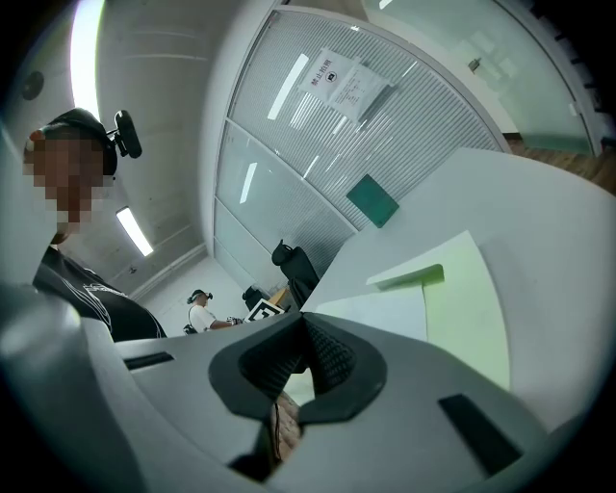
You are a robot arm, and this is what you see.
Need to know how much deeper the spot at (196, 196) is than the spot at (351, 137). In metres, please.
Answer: 1.50 m
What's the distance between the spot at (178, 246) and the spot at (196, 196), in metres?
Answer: 1.84 m
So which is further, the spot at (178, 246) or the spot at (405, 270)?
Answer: the spot at (178, 246)
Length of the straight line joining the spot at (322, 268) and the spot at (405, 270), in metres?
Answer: 1.33 m
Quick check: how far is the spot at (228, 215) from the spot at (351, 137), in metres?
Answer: 1.93 m
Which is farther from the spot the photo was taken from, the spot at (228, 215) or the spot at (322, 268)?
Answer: the spot at (228, 215)
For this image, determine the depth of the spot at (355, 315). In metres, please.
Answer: 0.37 m
